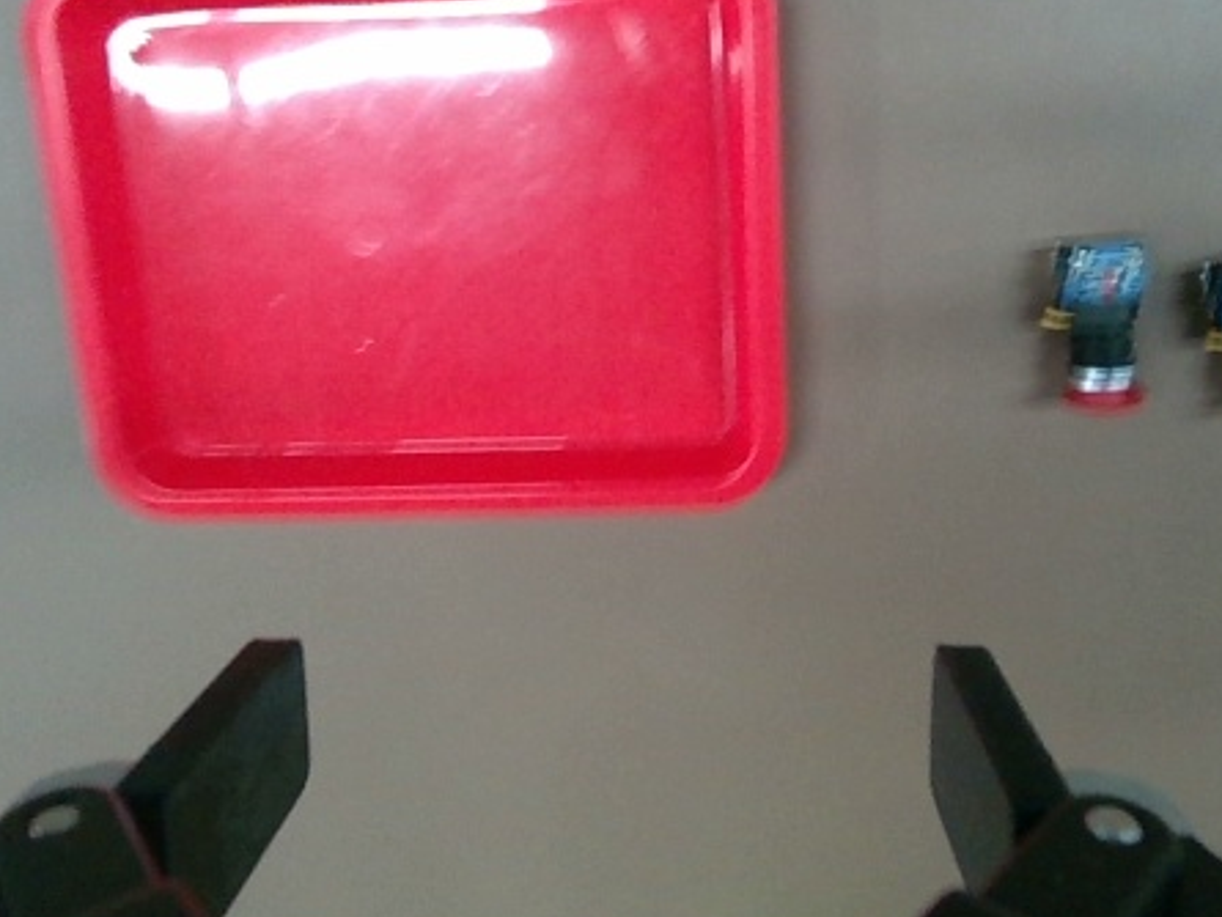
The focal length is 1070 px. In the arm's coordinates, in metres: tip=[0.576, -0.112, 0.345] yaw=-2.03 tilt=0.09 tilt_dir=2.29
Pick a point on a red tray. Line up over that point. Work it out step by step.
Red tray: at (418, 226)
Spot straight below the gripper: (689, 312)
Error right in the image ≈ -0.128 m
Error up in the image ≈ 0.043 m
Image right, in the arm's axes = (cos(yaw), sin(yaw)) = (cos(-2.03), sin(-2.03)) = (-0.443, -0.896)
Image up, in the arm's axes = (-sin(yaw), cos(yaw)) = (0.896, -0.443)
Move = error right · image right + error up · image up = -0.128 · (-0.443, -0.896) + 0.043 · (0.896, -0.443) = (0.095, 0.096) m
Target = tip + move = (0.576, -0.112) + (0.095, 0.096) = (0.671, -0.016) m
Length of the move = √(0.095² + 0.096²) = 0.135 m
Lined up before moving (within 0.02 m)? 0.135 ≥ 0.02, so no
